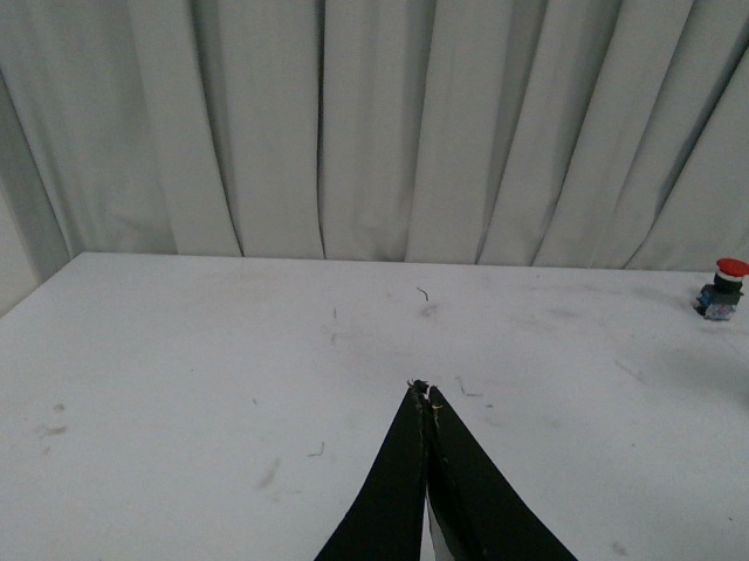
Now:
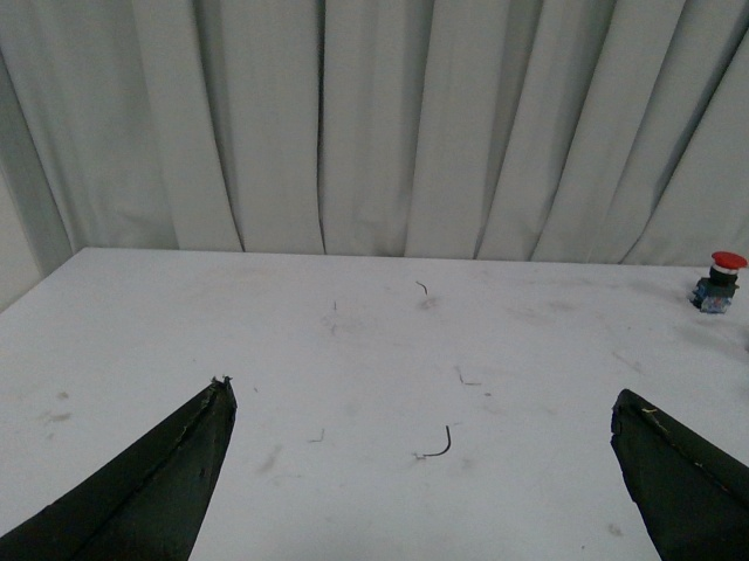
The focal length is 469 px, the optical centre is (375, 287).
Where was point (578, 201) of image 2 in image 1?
[581, 207]
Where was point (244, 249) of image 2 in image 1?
[243, 254]
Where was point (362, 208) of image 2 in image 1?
[362, 214]
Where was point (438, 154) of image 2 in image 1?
[439, 160]
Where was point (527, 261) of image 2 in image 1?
[529, 266]
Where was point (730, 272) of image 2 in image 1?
[735, 280]
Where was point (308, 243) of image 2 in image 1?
[308, 248]
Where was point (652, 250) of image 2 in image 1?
[655, 256]
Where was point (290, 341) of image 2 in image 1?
[290, 351]
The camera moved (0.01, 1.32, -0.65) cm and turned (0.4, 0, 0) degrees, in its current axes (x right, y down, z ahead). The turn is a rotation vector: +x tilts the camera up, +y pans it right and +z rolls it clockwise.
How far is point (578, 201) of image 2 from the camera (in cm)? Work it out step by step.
Same point in image 1: (581, 207)
Lens distortion: small
Without the rotation = (581, 207) rotated by (-0.4, 0, 0) degrees = (581, 210)
Parallax in y = 210 - 201 = 9 px, too small to triangulate
Estimated depth ~ 63.7 cm
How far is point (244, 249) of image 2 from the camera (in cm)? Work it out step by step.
Same point in image 1: (243, 254)
Lens distortion: small
Without the rotation = (243, 254) rotated by (-0.4, 0, 0) degrees = (243, 257)
Parallax in y = 257 - 249 = 8 px, too small to triangulate
Estimated depth ~ 71.0 cm
